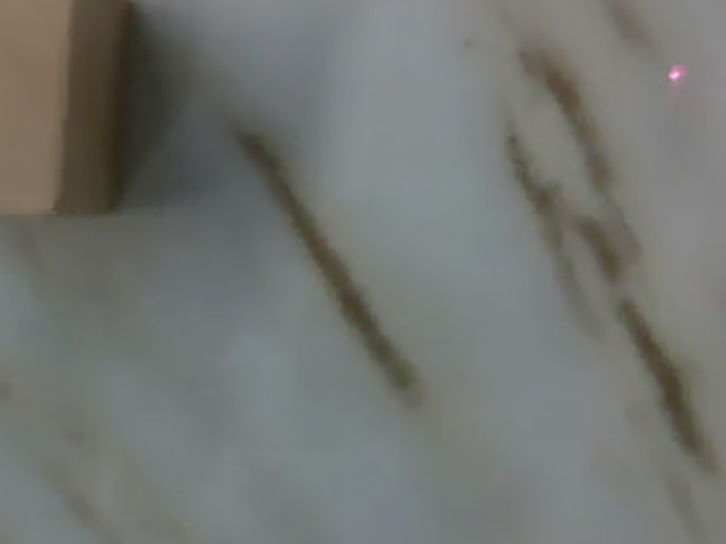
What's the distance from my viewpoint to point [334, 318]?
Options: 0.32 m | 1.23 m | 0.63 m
0.32 m
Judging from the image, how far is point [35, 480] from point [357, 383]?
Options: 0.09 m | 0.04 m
0.09 m
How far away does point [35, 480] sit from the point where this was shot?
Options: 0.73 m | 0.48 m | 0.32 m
0.32 m
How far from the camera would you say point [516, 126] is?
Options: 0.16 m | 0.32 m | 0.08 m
0.32 m
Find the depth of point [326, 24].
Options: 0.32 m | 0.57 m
0.32 m
